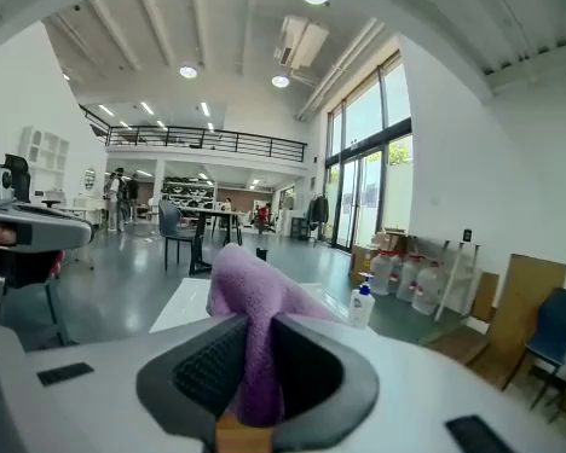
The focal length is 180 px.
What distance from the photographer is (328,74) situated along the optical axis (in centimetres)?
401.2

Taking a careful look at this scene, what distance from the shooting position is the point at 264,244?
4484 mm

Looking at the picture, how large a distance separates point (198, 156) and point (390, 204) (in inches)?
231.06

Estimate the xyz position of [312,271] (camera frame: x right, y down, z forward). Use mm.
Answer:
(459, 685, 2758)

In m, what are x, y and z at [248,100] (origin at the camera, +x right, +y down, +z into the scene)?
(-1.199, -4.685, 5.899)

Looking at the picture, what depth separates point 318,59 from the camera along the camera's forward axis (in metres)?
3.984

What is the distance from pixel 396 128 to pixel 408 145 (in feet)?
1.350

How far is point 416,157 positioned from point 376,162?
4.389ft

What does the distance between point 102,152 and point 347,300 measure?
6.281 meters

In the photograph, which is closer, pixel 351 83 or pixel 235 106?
pixel 351 83

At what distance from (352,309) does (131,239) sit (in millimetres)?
4043

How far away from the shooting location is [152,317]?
1.017m

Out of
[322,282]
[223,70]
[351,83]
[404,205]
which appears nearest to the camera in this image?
[322,282]

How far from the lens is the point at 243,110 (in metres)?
5.973

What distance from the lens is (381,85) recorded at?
314.2cm

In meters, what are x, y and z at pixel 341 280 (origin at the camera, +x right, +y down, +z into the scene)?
(0.810, 0.743, 2.418)

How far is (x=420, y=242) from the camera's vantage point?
206.7 cm

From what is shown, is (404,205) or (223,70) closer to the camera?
(404,205)

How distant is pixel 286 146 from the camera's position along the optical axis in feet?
21.337

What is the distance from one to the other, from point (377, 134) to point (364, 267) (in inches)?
110.10

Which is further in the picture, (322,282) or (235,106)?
(235,106)

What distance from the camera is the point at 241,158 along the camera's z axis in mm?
6033

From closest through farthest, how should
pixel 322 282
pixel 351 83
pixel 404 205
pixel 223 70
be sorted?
pixel 322 282, pixel 404 205, pixel 351 83, pixel 223 70
